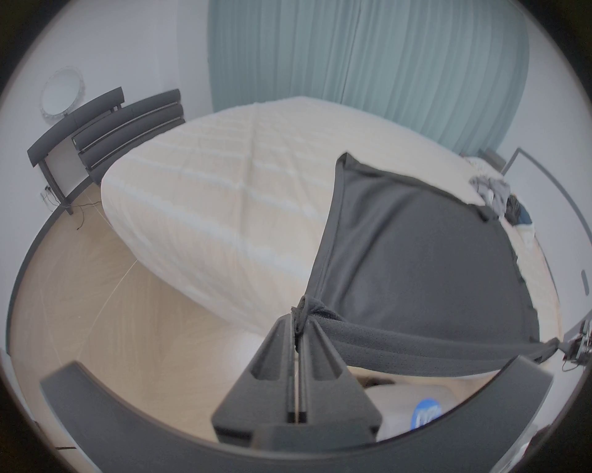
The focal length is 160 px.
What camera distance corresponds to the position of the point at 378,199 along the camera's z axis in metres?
0.233

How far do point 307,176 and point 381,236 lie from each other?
149mm

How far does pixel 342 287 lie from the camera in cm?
14.4

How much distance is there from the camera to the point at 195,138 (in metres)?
0.324

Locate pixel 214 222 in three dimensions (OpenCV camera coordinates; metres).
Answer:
(-0.096, -0.017, 0.178)

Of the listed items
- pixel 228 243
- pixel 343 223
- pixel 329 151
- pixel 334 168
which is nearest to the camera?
pixel 228 243

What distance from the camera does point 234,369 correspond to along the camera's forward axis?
1.264 ft

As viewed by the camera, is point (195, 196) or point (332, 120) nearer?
point (195, 196)

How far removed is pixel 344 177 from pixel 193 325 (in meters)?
0.619

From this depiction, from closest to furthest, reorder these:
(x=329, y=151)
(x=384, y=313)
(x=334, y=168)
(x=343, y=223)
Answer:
(x=384, y=313) → (x=343, y=223) → (x=334, y=168) → (x=329, y=151)

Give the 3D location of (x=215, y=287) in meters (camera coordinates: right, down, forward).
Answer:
(-0.108, 0.069, 0.201)

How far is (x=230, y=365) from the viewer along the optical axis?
389 mm

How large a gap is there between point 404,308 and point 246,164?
30.2cm

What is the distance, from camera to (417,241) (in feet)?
0.643

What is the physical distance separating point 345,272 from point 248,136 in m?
0.370

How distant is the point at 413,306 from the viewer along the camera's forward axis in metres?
0.132

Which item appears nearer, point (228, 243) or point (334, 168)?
point (228, 243)

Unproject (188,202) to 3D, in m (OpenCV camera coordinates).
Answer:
(-0.145, -0.048, 0.192)

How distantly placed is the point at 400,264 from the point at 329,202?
12.4cm

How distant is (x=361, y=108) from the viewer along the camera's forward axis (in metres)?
1.155

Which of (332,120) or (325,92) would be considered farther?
(325,92)

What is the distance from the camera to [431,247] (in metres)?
0.183

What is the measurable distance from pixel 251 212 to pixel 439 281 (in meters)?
0.252
